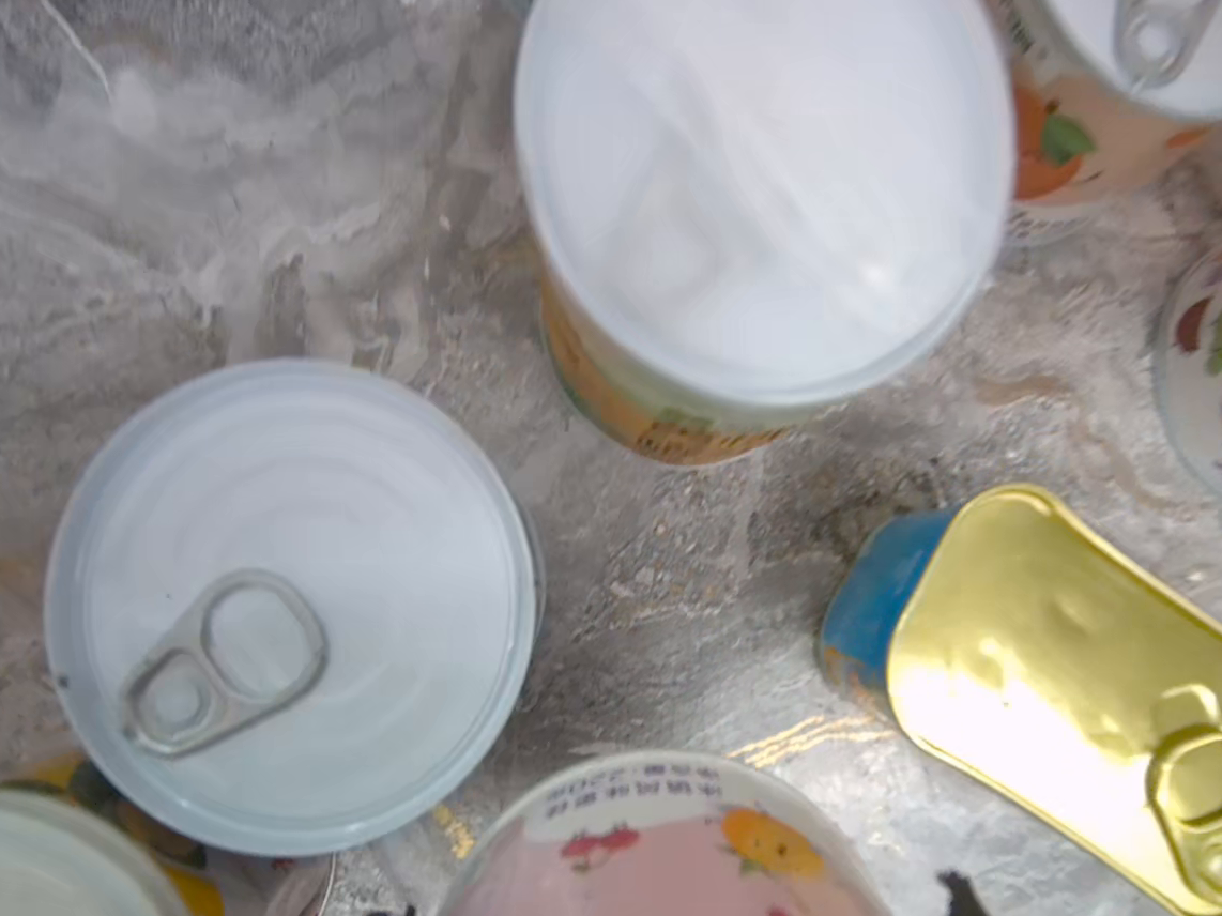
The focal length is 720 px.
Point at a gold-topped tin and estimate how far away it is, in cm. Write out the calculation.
Pixel: (1068, 684)
Opposite edges: (1042, 817), (1184, 600)
Span in pixels = √((1184 − 1042)² + (817 − 600)²) = 259 px
Physical span ≈ 5.3 cm
Distance from the camera = focal length × physical span / span in pixels = 720 × 5.3 / 259 = 14.7 cm
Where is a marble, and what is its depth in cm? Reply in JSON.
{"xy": [62, 157], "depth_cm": 17.1}
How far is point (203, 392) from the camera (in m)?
0.114
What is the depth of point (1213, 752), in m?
0.153
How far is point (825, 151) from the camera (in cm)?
10.4
